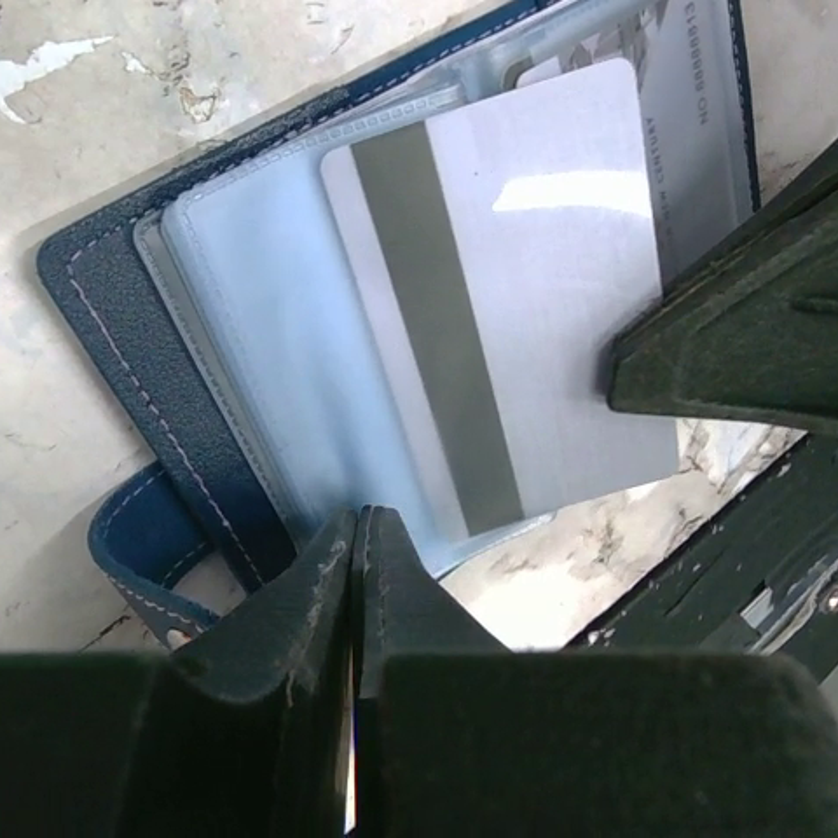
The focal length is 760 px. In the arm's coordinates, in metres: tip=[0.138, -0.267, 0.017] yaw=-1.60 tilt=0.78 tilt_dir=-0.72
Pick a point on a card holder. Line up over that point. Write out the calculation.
Card holder: pixel (205, 505)
Where the gripper would land: (343, 509)
Offset right in the image ≈ -0.030 m
Offset up in the image ≈ 0.010 m
Image right, in the arm's axes = (cos(yaw), sin(yaw)) = (cos(-1.60), sin(-1.60)) = (-0.029, -1.000)
Image up, in the arm's axes = (-sin(yaw), cos(yaw)) = (1.000, -0.029)
Move = offset right × image right + offset up × image up = -0.030 × (-0.029, -1.000) + 0.010 × (1.000, -0.029) = (0.011, 0.030) m
New position = tip + move = (0.138, -0.267) + (0.011, 0.030) = (0.149, -0.237) m
Distance to move = √(0.011² + 0.030²) = 0.032 m
Already lined up (within 0.02 m)? 0.032 ≥ 0.02, so no
